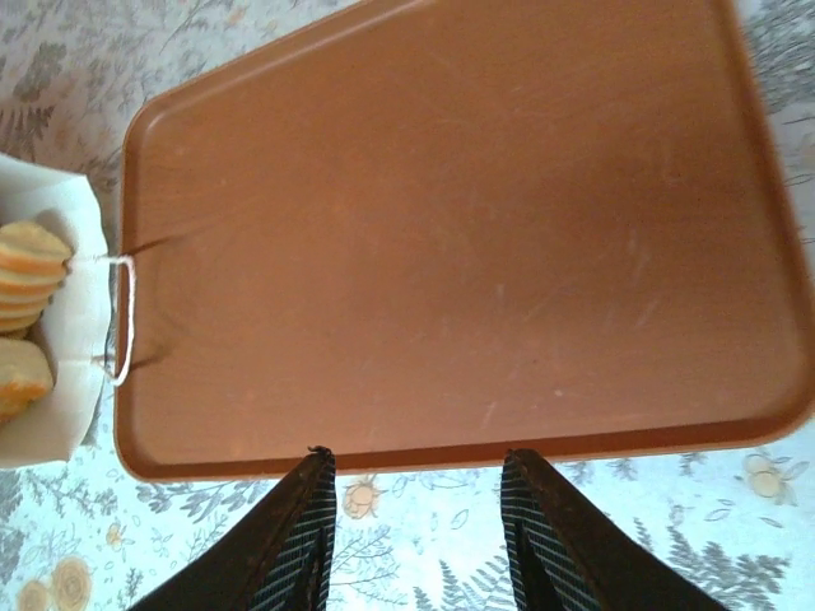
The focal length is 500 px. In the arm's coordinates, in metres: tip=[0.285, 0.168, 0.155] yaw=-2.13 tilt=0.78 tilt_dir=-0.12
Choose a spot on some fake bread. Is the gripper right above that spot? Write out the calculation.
Fake bread: at (26, 267)
Spot straight below the gripper: (540, 443)
Error right in the image ≈ -0.347 m
Error up in the image ≈ 0.121 m
Image right, in the arm's axes = (cos(yaw), sin(yaw)) = (cos(-2.13), sin(-2.13)) = (-0.531, -0.848)
Image up, in the arm's axes = (-sin(yaw), cos(yaw)) = (0.848, -0.531)
Move = error right · image right + error up · image up = -0.347 · (-0.531, -0.848) + 0.121 · (0.848, -0.531) = (0.287, 0.230) m
New position = tip + move = (0.285, 0.168) + (0.287, 0.230) = (0.572, 0.398) m
Distance to move = √(0.287² + 0.230²) = 0.368 m
Lined up (within 0.02 m)? 0.368 ≥ 0.02, so no
